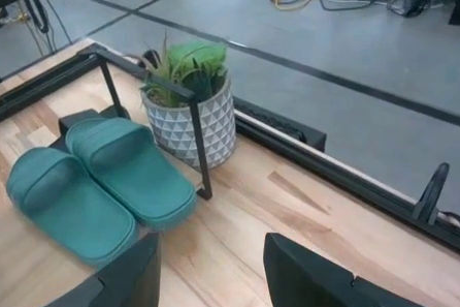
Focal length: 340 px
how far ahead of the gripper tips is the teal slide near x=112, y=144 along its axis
35.2 cm
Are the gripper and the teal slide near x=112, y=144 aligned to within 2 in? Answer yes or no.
no
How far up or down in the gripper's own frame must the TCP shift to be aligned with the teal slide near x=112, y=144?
down 5.0 cm
